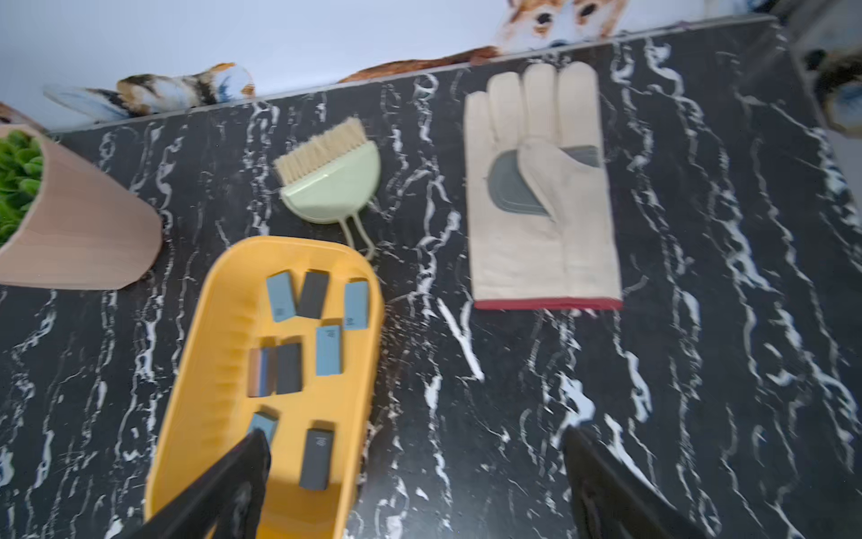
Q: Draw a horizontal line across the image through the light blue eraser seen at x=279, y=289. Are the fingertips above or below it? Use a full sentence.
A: The fingertips appear below the light blue eraser seen at x=279, y=289 in the image.
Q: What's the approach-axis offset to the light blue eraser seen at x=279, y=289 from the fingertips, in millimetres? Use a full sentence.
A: Along where the gripper points, the separation between its tips and the light blue eraser seen at x=279, y=289 is 212 mm.
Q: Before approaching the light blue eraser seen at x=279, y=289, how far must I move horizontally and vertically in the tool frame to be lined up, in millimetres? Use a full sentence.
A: To line the gripper up with the light blue eraser seen at x=279, y=289 in its own frame, it should move 147 mm to the left and 68 mm down.
